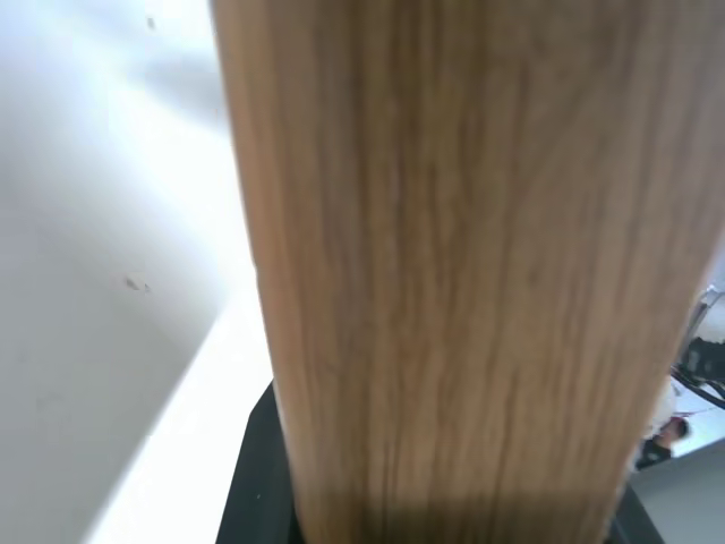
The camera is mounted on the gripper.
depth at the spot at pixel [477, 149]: 1.6in.
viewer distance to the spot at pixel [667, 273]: 1.7in.
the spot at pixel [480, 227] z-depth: 1.7in.
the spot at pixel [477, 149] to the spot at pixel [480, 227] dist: 0.3in.
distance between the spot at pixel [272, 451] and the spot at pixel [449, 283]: 1.5in.
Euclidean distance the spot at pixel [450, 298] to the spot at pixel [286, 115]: 0.9in.
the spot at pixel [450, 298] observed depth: 1.8in.
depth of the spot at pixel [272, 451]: 2.6in.
